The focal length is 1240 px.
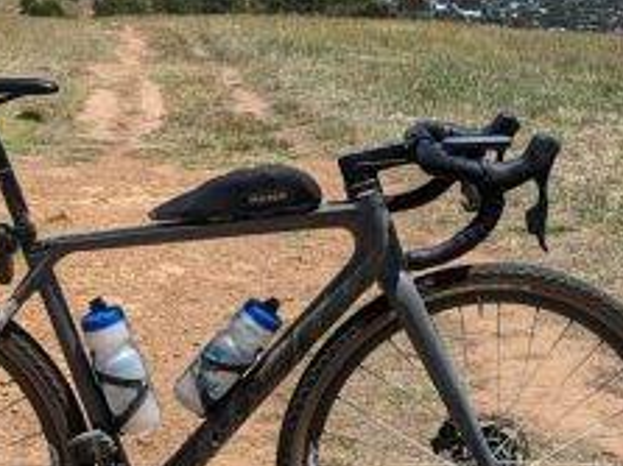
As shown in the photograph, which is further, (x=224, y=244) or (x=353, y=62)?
(x=353, y=62)

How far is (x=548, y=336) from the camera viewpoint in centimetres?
577

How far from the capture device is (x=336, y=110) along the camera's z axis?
22.5 metres

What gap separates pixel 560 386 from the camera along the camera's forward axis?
8063mm

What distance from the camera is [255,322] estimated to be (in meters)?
4.85

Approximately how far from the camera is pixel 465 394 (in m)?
4.98

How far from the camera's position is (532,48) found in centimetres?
4399

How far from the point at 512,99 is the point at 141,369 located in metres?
22.3

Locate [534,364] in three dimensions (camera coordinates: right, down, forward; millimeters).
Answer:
(1494, 878, 8185)

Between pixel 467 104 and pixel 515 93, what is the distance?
241 cm

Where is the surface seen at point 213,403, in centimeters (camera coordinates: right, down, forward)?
(-38, 67, 493)

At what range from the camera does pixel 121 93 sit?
26.2 metres

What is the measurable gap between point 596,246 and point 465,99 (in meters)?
14.2

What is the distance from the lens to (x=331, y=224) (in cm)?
474

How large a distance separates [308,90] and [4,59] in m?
11.6

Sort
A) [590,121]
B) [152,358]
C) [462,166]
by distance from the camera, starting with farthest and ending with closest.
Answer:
1. [590,121]
2. [152,358]
3. [462,166]

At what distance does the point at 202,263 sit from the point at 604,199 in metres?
5.22

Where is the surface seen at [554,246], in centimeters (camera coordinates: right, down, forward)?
(246, 14, 1238)

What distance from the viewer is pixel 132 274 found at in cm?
1093

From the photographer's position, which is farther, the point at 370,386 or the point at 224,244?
the point at 224,244

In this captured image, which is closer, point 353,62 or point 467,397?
point 467,397

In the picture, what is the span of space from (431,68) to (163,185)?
17.5 metres

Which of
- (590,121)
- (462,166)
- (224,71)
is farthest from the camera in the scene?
(224,71)
